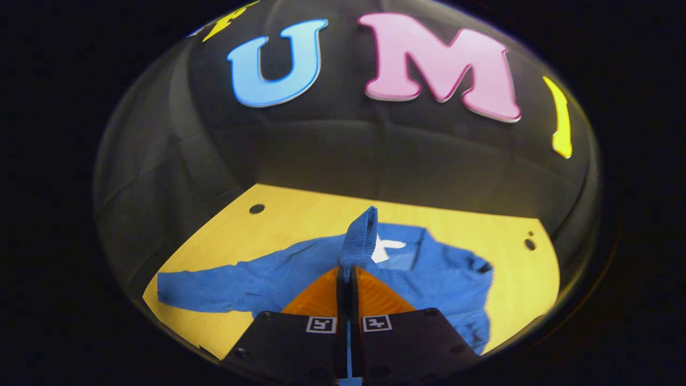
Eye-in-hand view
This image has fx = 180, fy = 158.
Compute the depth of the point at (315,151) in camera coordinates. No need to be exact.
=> About 48 cm
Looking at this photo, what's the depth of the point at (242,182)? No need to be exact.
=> About 69 cm
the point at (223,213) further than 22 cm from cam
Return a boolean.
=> True
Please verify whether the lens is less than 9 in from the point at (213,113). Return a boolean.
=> False
